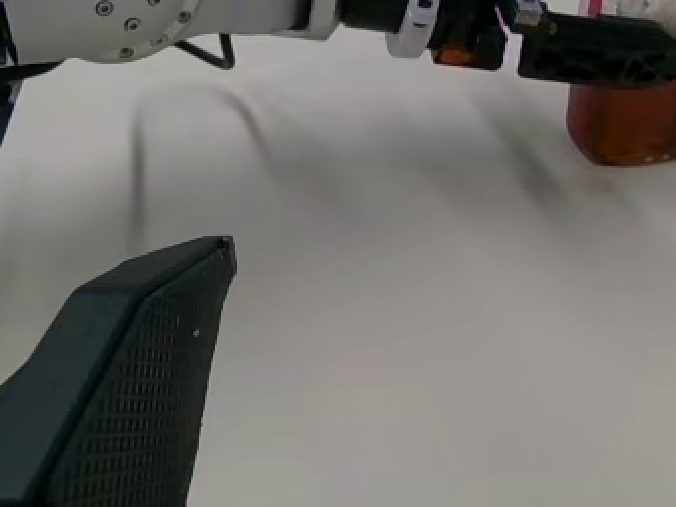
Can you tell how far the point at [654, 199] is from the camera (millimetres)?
339 mm

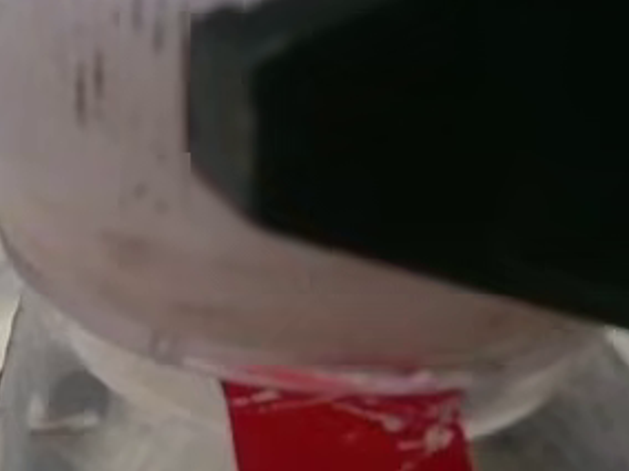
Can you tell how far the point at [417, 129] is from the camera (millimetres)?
55 mm

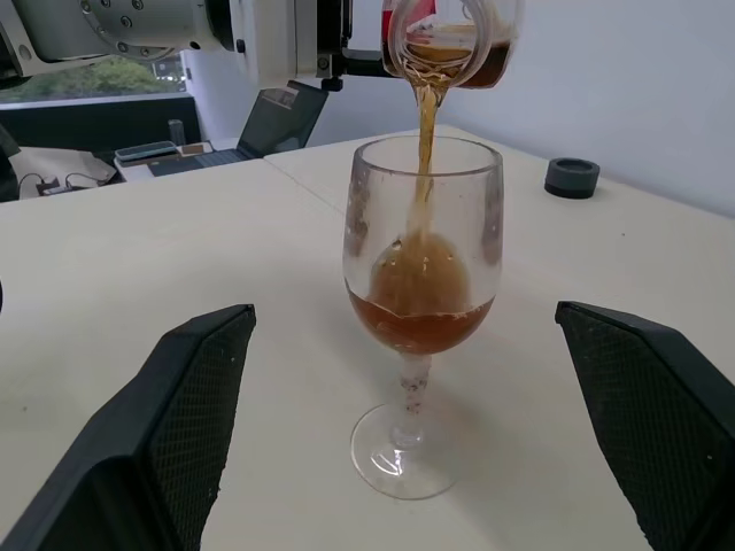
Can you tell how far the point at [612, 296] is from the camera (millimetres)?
400 mm

